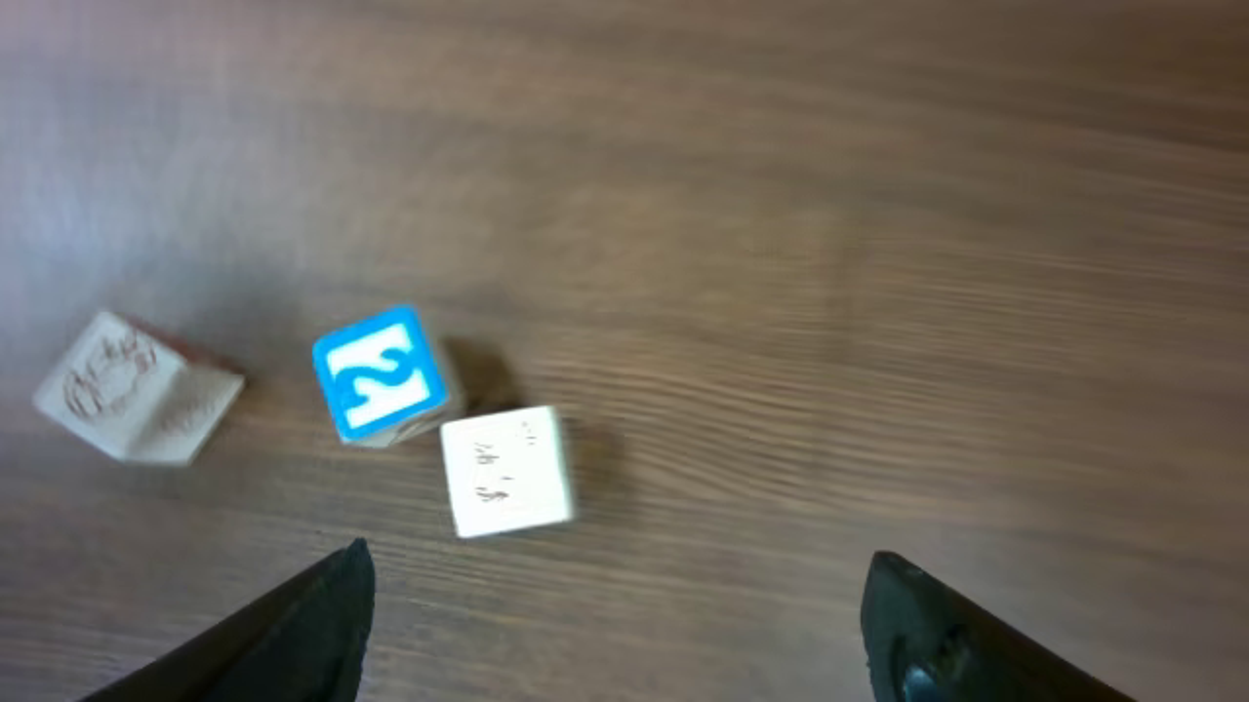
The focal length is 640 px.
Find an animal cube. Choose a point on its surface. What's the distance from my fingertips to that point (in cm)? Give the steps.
Where the fingertips would meet: pixel (616, 582), depth ≈ 9.5 cm
Animal cube: pixel (137, 392), depth ≈ 16.4 cm
Forward = object depth − fingertip depth = 16.4 − 9.5 = 6.9 cm
Right of the fingertips ≈ -12.6 cm
Down from the fingertips ≈ -2.4 cm
Distance = √(forward² + right² + down²) = √(6.9² + (-12.6)² + (-2.4)²) = 14.6 cm
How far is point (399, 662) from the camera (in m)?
0.181
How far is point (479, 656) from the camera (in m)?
0.182
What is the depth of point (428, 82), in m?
0.219
